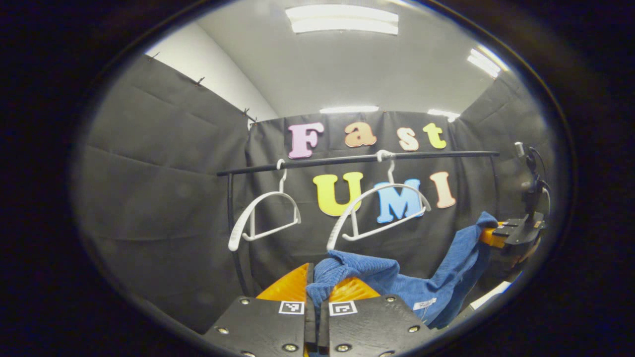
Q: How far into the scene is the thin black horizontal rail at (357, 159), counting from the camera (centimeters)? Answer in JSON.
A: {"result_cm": 39.5}
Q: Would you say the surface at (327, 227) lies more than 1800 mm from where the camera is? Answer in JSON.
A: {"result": false}
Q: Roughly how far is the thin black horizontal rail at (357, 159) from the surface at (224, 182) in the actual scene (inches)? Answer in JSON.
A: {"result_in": 37.5}
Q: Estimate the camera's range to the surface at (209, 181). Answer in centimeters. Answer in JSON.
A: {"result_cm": 84.0}
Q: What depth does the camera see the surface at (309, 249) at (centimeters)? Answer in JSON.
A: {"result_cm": 86.7}
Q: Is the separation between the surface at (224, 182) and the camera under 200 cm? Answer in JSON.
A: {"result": true}
